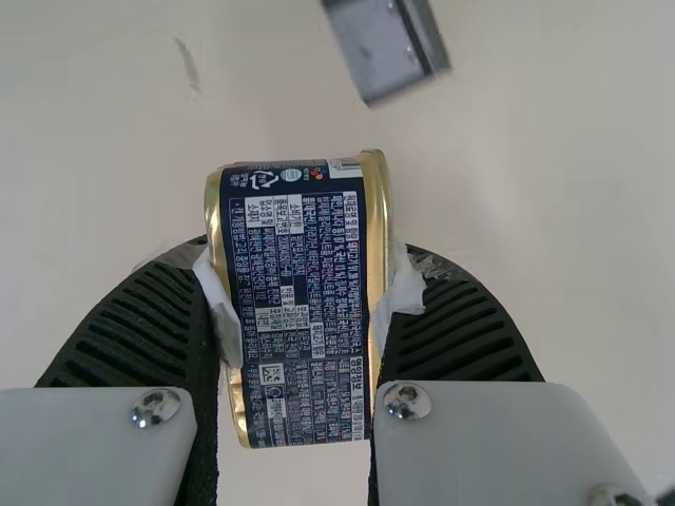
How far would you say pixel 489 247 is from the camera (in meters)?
0.238

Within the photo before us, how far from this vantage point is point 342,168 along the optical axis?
0.325 feet

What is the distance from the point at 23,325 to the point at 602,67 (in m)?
0.331

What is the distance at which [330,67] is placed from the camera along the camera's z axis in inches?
7.92

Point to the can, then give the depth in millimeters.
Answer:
(343,348), 109 millimeters

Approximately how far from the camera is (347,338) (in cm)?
10.8

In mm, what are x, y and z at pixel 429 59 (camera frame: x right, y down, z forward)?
(47, -99, 210)

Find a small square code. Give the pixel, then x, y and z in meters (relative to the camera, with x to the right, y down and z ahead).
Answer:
(272, 373), at (-0.017, 0.032, 0.109)

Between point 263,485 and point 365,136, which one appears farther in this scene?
point 263,485

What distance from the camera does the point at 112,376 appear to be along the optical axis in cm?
7.4

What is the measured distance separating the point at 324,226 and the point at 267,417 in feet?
0.183

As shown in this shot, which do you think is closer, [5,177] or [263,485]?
[5,177]

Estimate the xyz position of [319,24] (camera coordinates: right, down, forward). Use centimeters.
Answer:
(-0.9, -10.9, 19.6)

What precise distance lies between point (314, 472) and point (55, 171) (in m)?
0.211

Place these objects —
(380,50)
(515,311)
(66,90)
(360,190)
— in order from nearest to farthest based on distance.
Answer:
(360,190), (66,90), (380,50), (515,311)

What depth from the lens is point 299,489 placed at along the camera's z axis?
0.244m

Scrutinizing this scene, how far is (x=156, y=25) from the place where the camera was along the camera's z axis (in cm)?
18.2

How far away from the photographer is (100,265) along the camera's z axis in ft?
0.646

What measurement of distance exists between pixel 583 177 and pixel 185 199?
0.223 meters
